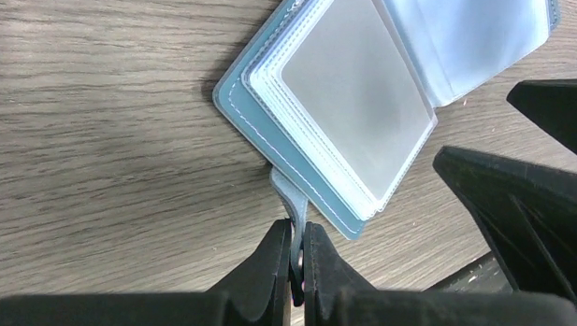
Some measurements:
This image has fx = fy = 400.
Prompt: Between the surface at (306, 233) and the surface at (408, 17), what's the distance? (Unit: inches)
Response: 4 inches.

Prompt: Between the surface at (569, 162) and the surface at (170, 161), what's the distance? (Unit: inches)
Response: 16 inches.

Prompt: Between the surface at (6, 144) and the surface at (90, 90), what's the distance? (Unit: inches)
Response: 1 inch.

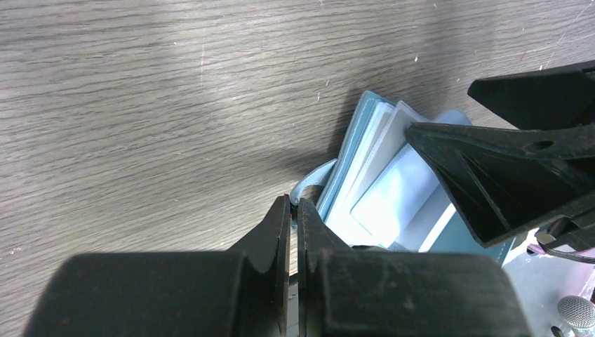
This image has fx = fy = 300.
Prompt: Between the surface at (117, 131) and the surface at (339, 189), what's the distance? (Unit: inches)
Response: 5 inches.

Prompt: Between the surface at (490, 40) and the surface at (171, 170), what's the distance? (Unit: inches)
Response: 10 inches.

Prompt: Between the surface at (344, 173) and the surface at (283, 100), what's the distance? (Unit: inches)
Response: 2 inches.

